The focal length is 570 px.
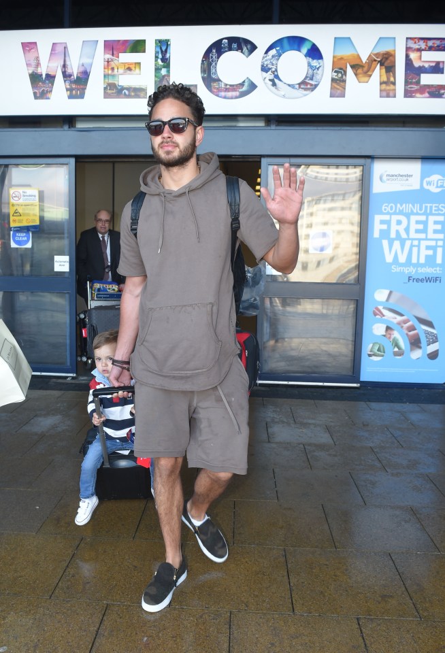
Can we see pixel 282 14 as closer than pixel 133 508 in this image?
No

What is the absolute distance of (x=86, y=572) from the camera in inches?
109

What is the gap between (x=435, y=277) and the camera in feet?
20.3

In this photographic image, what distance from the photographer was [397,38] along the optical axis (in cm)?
580

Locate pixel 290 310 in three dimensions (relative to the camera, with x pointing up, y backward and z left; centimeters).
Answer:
(17, -628, -74)

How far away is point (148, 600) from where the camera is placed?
2475mm

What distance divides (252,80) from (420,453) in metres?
4.00

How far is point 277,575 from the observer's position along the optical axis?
277cm

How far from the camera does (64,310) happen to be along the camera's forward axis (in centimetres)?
648

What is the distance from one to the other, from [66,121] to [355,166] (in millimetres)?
3145

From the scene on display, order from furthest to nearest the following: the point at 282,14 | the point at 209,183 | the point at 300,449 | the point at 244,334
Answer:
the point at 282,14 > the point at 300,449 > the point at 244,334 > the point at 209,183

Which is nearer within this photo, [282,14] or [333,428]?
[333,428]

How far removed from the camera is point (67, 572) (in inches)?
109

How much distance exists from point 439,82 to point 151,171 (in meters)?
4.32

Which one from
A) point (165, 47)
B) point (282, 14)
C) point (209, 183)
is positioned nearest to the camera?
point (209, 183)

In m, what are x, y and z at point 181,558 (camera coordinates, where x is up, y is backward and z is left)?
(-1.09, -2.71, 0.19)

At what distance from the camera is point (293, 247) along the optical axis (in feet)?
7.97

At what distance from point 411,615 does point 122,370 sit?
1733 mm

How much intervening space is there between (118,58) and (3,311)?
3.05 metres

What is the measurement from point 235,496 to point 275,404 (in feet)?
6.97

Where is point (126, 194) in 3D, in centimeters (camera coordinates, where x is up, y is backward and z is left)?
(270, -1171, 195)

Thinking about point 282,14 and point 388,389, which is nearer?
point 388,389

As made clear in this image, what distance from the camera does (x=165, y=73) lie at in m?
6.02
